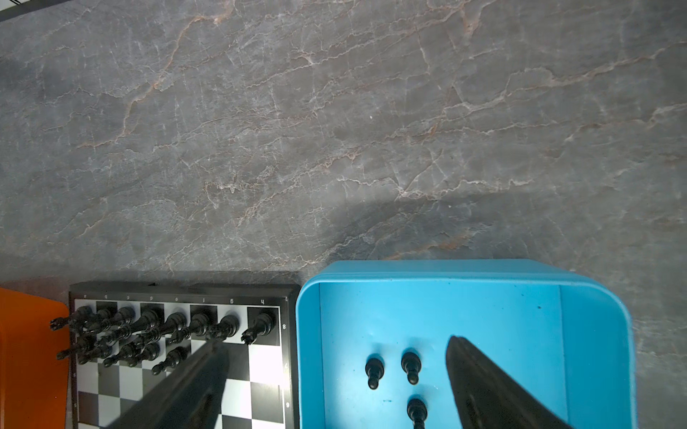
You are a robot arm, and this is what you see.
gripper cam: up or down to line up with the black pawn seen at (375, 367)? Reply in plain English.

To be aimed dead at the black pawn seen at (375, 367), I should move in my camera view down.

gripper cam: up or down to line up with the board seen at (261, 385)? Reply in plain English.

To be aimed dead at the board seen at (261, 385), I should move in my camera view down.

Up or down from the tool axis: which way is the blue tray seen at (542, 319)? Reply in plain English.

To aim directly at the blue tray seen at (542, 319), the end effector must shift, in its own frame, down.

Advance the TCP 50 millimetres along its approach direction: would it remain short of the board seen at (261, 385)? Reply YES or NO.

YES

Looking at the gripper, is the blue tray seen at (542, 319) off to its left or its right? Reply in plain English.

Aligning the TCP with the blue tray seen at (542, 319) requires a shift to the right.

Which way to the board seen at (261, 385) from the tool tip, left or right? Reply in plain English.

The side of the gripper that the board seen at (261, 385) is on is the left.

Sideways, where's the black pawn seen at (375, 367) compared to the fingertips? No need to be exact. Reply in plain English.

Relative to the jaws, the side-to-side position of the black pawn seen at (375, 367) is 35 millimetres right.

